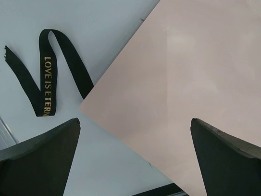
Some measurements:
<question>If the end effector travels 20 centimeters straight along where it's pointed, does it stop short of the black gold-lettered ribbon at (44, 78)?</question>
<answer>nope</answer>
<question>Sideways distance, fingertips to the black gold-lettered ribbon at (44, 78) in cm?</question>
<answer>left: 14.3 centimeters</answer>
